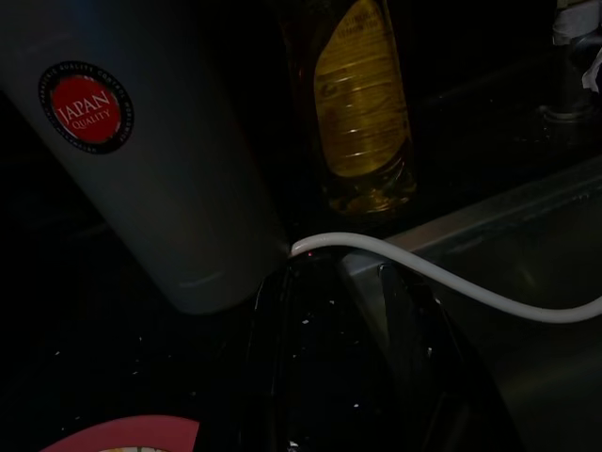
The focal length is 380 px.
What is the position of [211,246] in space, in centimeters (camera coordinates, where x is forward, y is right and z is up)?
(26.3, -6.4, -1.4)

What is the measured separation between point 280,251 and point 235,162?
0.273 feet

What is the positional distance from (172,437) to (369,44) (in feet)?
0.95

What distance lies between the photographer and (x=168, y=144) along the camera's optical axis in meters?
0.23

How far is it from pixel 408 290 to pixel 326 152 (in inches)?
10.19

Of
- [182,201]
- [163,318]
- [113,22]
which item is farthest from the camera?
[163,318]

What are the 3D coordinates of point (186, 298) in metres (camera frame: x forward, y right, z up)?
(0.281, -0.086, -0.053)

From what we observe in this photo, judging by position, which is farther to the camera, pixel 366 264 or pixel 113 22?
pixel 366 264

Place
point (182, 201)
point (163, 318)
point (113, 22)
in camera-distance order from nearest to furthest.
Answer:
point (113, 22) < point (182, 201) < point (163, 318)

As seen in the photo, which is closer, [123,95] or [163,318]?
[123,95]

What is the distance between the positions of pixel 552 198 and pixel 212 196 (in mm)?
279

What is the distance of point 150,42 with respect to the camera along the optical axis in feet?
0.67

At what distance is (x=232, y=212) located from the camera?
0.26m

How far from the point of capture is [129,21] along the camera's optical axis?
0.20 m

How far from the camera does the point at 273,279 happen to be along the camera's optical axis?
0.09 m

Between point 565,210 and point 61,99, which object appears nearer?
point 61,99

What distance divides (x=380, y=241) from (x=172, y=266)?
160mm

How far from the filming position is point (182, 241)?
0.26 metres

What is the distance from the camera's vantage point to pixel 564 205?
322 millimetres

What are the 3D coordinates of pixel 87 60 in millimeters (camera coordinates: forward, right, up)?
(195, -111, 84)

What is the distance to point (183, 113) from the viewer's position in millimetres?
226

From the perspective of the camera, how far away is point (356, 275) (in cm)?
31.3

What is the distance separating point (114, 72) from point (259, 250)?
0.15 meters
